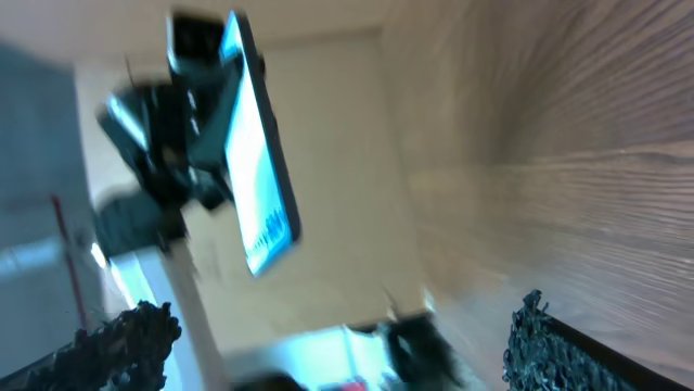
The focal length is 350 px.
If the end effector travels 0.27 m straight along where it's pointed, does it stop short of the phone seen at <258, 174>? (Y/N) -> N
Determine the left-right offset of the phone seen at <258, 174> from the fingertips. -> Around 0.050 m left.
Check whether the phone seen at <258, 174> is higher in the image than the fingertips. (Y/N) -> Y.
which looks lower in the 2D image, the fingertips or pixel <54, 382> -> Pixel <54, 382> is lower in the 2D image.
